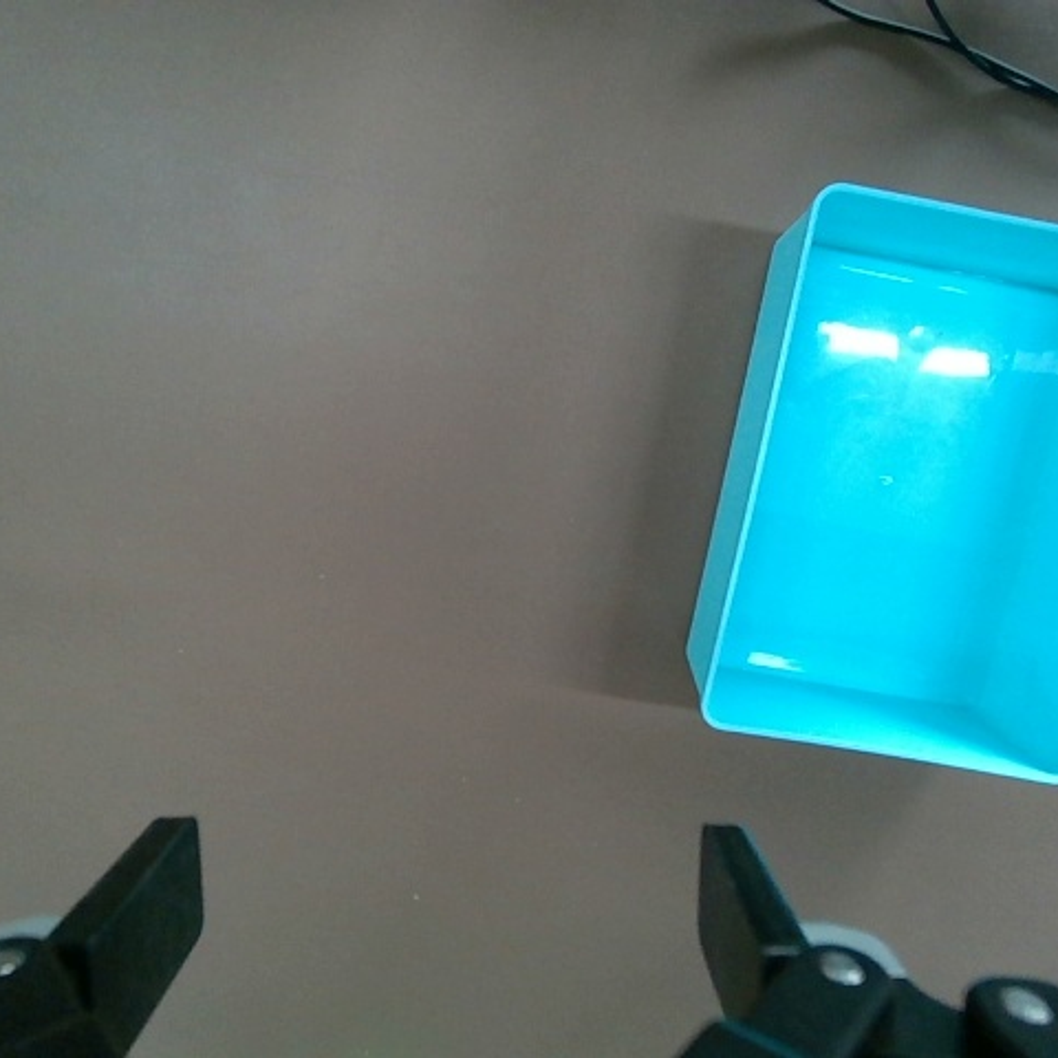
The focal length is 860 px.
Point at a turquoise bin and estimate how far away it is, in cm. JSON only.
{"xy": [973, 384], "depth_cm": 58.1}
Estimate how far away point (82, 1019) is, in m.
0.09
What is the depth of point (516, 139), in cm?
55.7
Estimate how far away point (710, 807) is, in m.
0.63
